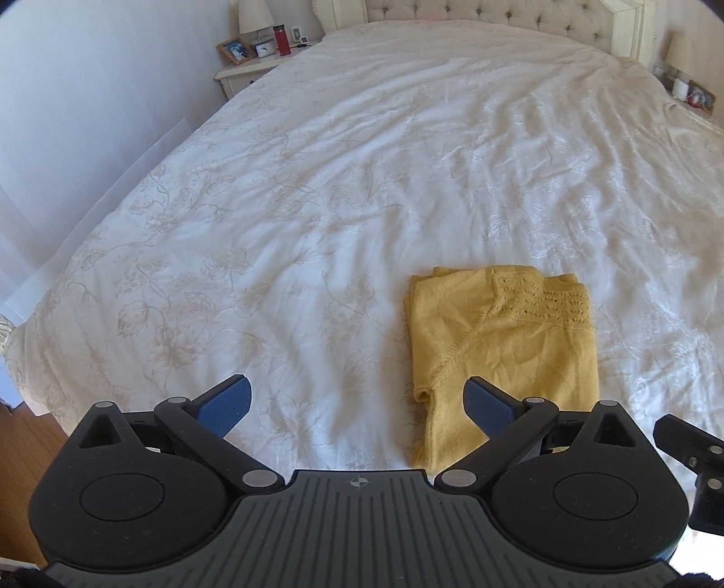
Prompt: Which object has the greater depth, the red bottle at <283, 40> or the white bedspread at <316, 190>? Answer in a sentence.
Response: Between the red bottle at <283, 40> and the white bedspread at <316, 190>, the object deeper in the scene is the red bottle.

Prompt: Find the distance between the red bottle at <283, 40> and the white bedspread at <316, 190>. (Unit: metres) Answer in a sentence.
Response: The distance of the red bottle at <283, 40> from the white bedspread at <316, 190> is about 1.42 m.

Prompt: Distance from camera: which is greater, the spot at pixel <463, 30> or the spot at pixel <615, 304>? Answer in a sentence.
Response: Checking the spot at pixel <463, 30> against the spot at pixel <615, 304>, the farther from the camera turns out to be the spot at pixel <463, 30>.

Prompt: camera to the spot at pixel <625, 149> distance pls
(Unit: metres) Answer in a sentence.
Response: The spot at pixel <625, 149> appears at a camera distance of 0.54 m.

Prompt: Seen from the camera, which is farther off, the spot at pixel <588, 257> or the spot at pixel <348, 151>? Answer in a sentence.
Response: As for the spot at pixel <588, 257> and the spot at pixel <348, 151>, the farther away is the spot at pixel <348, 151>.

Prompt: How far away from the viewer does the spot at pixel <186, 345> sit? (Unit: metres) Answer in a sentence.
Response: Measured from the camera, the spot at pixel <186, 345> is 0.37 m away.

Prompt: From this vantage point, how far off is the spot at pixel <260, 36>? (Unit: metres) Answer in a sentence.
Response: Relative to the camera, the spot at pixel <260, 36> sits at a depth of 1.39 m.

